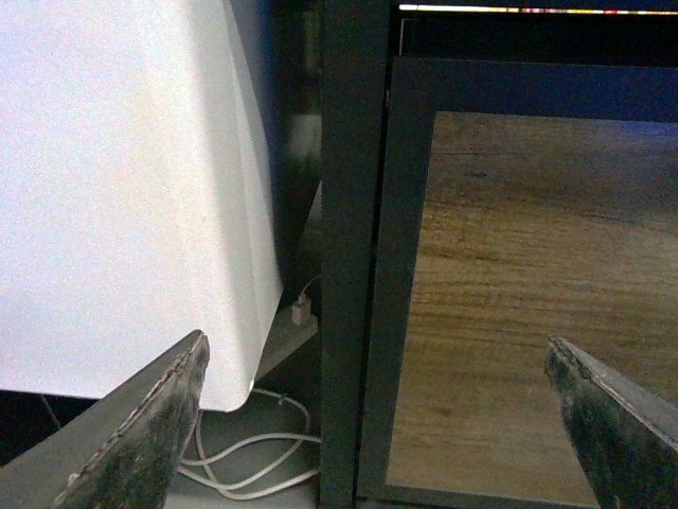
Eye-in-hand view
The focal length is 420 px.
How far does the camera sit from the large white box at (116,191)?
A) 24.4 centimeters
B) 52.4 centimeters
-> A
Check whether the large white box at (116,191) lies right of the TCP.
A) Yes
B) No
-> B
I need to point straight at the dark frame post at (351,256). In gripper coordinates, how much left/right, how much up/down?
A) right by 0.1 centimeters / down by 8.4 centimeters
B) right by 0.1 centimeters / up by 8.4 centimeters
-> A
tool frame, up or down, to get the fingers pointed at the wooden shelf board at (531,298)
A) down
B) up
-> A
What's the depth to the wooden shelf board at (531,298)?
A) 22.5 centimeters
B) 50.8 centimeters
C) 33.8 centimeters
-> C
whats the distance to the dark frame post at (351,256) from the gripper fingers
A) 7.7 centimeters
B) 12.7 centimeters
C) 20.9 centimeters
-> C
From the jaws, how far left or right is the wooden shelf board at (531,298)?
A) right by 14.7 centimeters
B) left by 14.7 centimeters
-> A
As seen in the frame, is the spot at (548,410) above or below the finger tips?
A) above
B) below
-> B
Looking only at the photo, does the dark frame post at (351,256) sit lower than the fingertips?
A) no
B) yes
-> A
